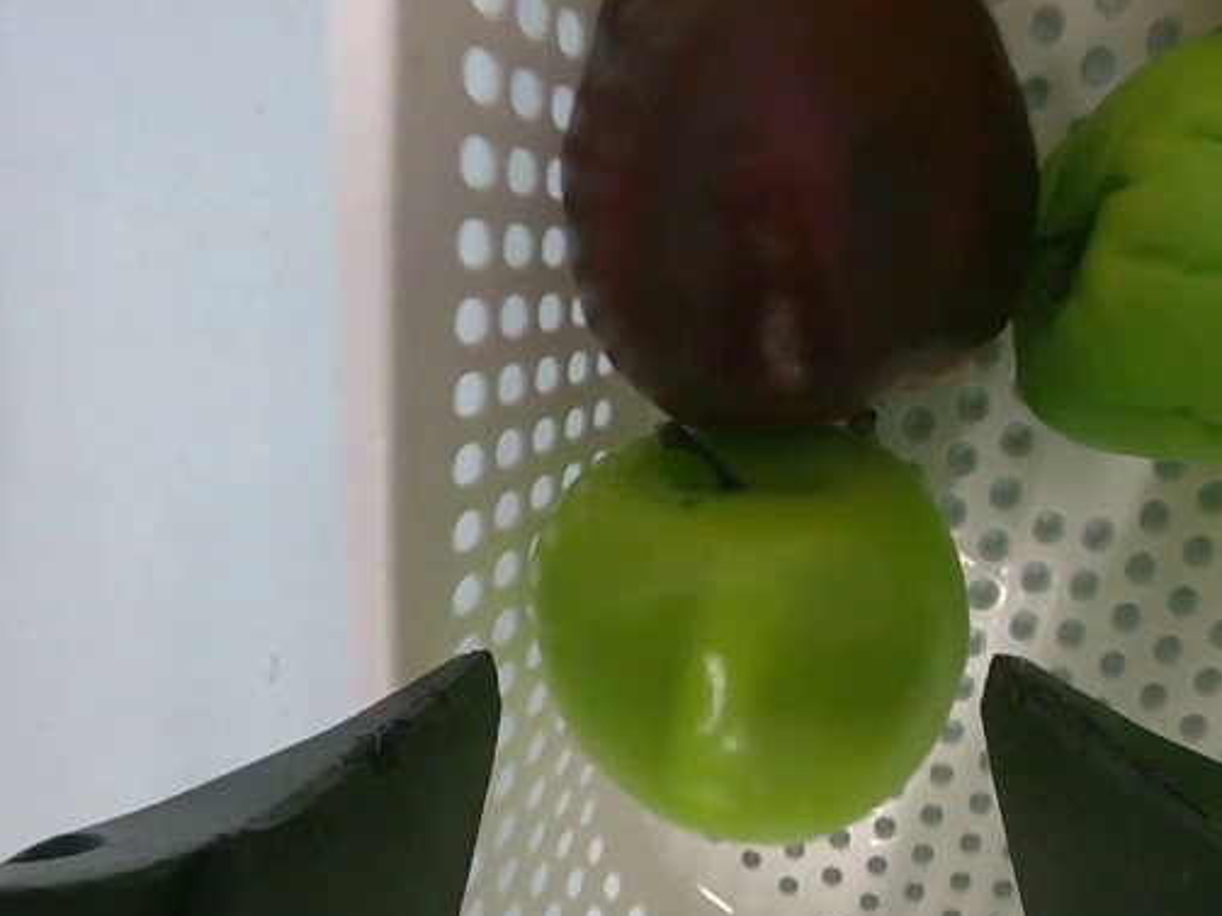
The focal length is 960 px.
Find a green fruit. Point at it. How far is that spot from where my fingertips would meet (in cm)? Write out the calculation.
Where the fingertips would meet: at (750, 667), depth: about 14.9 cm
Green fruit: at (749, 603), depth: about 13.7 cm
Forward = object depth - fingertip depth = 13.7 - 14.9 = -1.2 cm
Right of the fingertips: about 0.0 cm
Down from the fingertips: about -1.0 cm
Distance = sqrt(forward^2 + right^2 + down^2) = sqrt((-1.2)^2 + 0.0^2 + (-1.0)^2) = 1.6 cm
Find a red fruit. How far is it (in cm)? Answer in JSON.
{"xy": [802, 161], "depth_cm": 12.2}
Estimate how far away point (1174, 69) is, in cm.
13.2
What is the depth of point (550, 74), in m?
0.148
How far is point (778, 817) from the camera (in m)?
0.150
